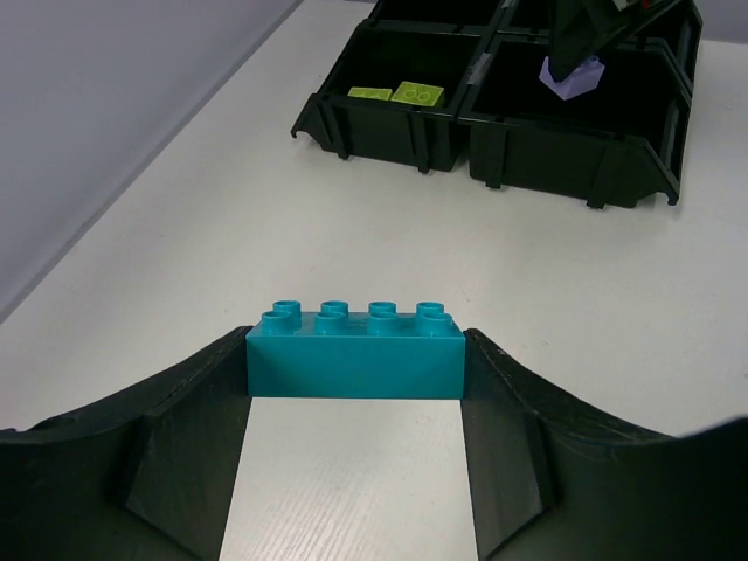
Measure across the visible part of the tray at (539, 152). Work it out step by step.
Real span: about 19.6 cm
Edge pixels: (461, 114), (686, 130)
Span in the image = sqrt((686 - 461)^2 + (130 - 114)^2) = 226 px
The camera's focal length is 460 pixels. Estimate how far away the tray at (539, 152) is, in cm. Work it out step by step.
Depth = focal length * real span / span in the image = 460 * 19.6 / 226 = 39.9 cm
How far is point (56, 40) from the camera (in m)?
0.447
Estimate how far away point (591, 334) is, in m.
0.341
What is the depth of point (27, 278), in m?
0.487
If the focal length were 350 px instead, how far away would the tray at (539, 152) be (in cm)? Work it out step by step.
Depth = focal length * real span / span in the image = 350 * 19.6 / 226 = 30.4 cm
